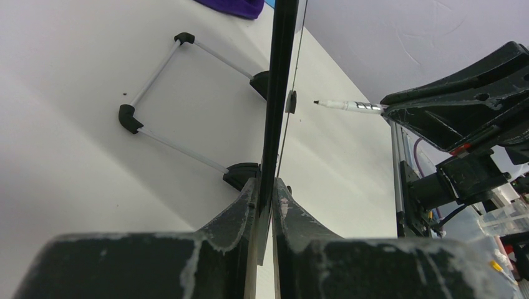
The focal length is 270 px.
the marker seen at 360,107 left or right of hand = right
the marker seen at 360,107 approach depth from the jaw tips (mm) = 126
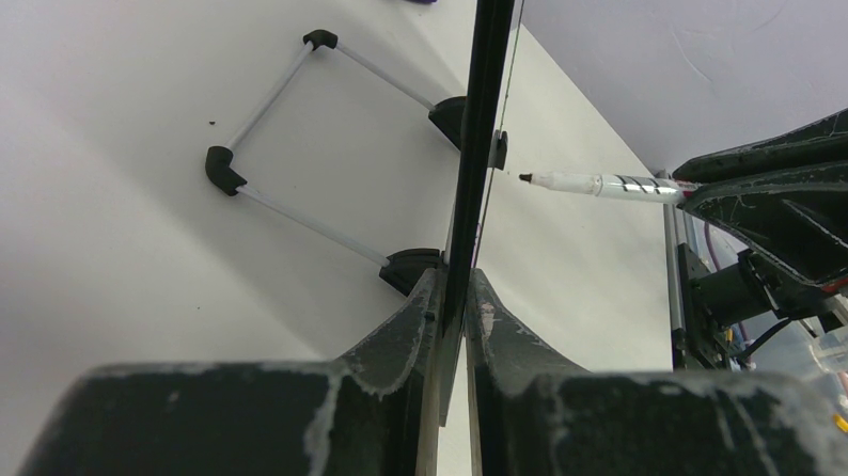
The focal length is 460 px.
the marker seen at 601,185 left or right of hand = right
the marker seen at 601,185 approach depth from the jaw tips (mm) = 51
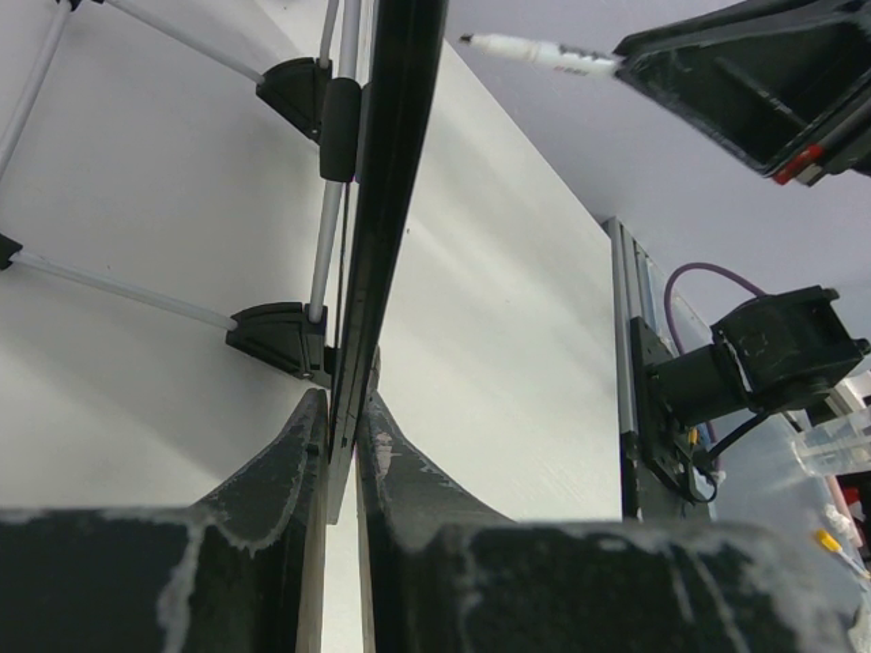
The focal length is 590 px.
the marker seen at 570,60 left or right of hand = right
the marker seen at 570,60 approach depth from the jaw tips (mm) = 167
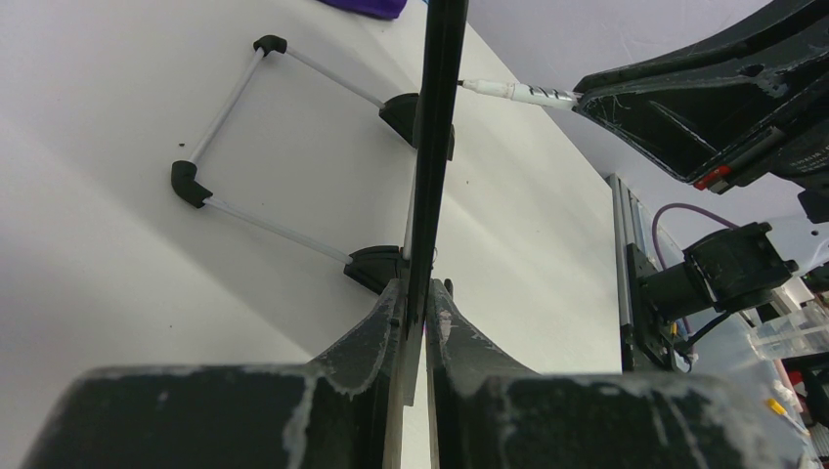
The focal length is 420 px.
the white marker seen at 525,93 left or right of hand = right
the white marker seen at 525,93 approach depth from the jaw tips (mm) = 135
